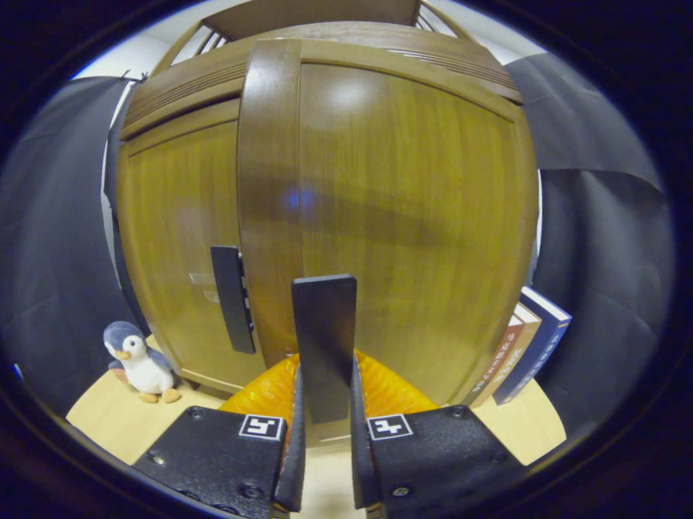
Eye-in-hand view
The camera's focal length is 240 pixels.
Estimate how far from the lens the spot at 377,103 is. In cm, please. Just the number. 13.4
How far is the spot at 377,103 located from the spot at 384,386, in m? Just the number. 0.208
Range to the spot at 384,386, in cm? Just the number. 10.0
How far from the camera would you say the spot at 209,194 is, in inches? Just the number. 7.8
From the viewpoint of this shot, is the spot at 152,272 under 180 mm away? no
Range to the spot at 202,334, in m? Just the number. 0.271
